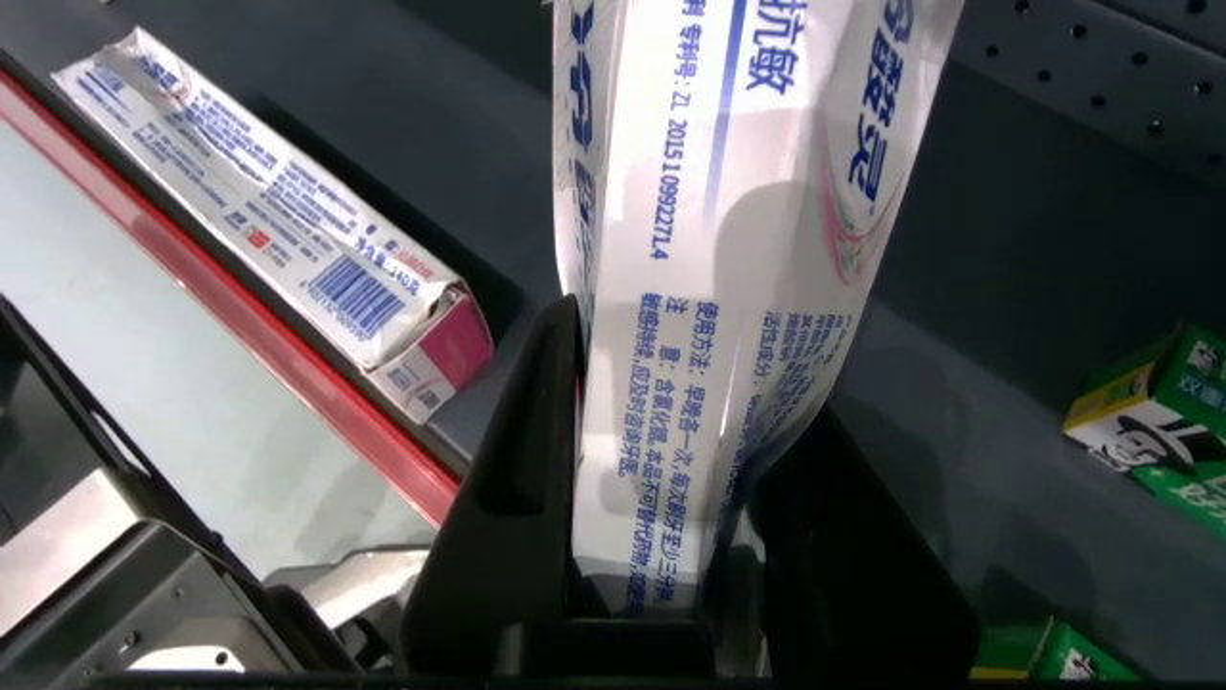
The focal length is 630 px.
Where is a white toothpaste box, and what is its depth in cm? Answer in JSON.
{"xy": [376, 294], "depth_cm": 22.2}
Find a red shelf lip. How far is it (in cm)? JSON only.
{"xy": [403, 460], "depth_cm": 26.6}
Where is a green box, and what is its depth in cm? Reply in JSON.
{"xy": [1146, 418], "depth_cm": 20.5}
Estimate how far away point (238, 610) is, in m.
0.371
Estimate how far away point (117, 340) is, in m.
1.249
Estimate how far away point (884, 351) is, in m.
0.263
